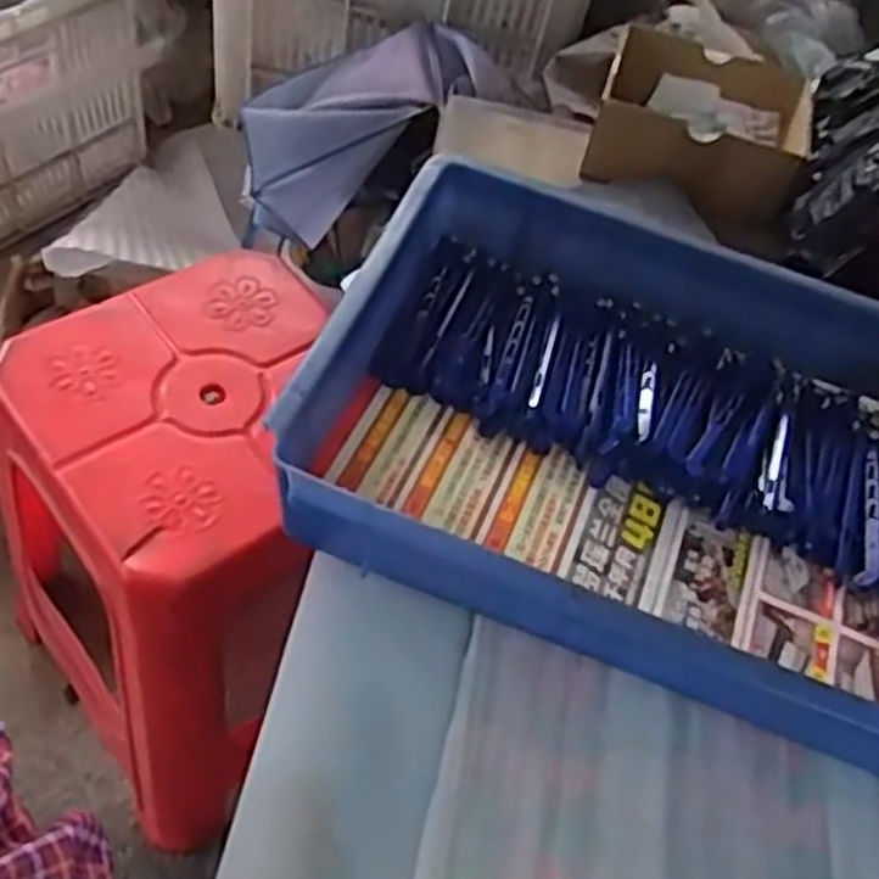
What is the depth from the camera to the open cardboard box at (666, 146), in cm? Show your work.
Edges: (599, 108), (805, 170)
Actual size across the view ≈ 16.9 cm
Apparent size = √((805 - 599)² + (170 - 108)²) = 215 px
Focal length ≈ 930 px
Depth = focal length × actual size / apparent size = 930 × 16.9 / 215 = 73.1 cm
